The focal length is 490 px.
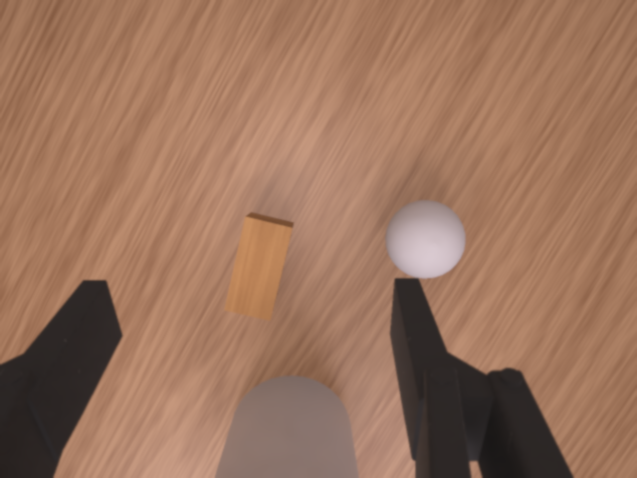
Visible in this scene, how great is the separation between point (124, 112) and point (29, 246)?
91mm

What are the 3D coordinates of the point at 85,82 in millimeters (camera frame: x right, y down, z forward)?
(-122, -82, 256)

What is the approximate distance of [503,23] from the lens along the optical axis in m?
0.255

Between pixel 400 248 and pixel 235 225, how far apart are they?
91mm

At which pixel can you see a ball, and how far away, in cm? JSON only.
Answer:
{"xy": [425, 239], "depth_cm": 23.1}

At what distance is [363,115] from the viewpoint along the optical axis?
0.855ft

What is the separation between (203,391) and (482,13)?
0.255 metres

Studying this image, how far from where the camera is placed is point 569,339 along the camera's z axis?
281mm

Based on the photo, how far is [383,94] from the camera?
0.259 metres

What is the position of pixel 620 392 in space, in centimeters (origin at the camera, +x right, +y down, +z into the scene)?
(17.6, 9.0, 28.6)

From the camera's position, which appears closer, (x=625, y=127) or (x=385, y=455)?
(x=625, y=127)

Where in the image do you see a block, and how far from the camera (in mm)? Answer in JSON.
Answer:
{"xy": [259, 266], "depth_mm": 246}

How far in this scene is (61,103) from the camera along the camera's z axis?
0.257 m

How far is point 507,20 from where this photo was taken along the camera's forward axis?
0.836 ft

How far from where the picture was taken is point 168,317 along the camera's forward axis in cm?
27.5

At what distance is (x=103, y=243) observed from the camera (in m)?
0.268

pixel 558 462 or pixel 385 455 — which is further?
pixel 385 455

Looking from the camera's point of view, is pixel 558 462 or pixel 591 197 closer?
pixel 558 462

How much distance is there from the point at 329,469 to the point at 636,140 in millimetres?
232
